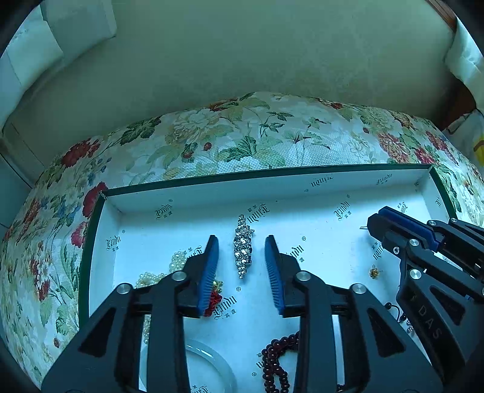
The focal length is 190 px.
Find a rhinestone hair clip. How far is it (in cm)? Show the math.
Position in the image: (243, 251)
Opposite edges: (233, 246), (252, 247)
Size in pixels = sqrt((252 - 233)^2 + (247 - 246)^2) = 19 px
Physical size ≈ 1.3 cm
Depth = focal length * physical size / size in pixels = 190 * 1.3 / 19 = 13.0 cm
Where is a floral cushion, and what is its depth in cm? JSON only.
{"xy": [242, 136], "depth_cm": 19.3}
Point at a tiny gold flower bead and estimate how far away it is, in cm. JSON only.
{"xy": [374, 272], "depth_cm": 10.9}
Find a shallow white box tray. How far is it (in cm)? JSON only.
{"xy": [212, 193], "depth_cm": 13.2}
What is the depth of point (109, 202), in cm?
12.7
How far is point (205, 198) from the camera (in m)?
0.14
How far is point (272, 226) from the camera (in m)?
0.14
